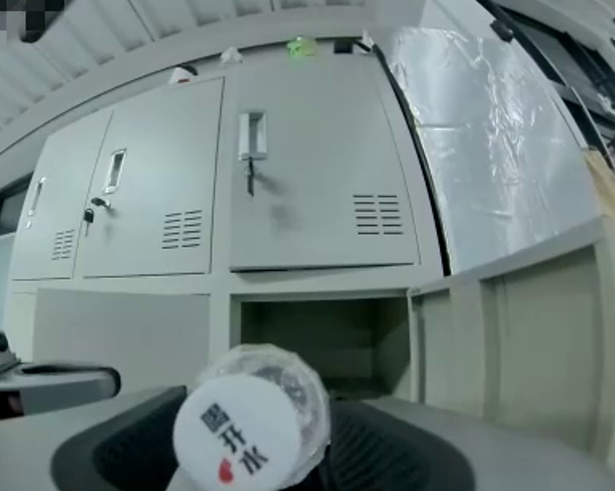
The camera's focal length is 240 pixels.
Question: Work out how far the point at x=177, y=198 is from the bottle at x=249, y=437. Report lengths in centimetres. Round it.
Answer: About 38 centimeters

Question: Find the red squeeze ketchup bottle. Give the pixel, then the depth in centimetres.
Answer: The camera can't see the red squeeze ketchup bottle from here.

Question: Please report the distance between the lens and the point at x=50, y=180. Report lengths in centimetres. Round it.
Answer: About 39 centimeters

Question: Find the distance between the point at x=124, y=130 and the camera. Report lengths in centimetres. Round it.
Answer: About 41 centimeters

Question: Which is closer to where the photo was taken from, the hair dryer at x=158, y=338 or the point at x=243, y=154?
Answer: I don't see the hair dryer anywhere in the frame.

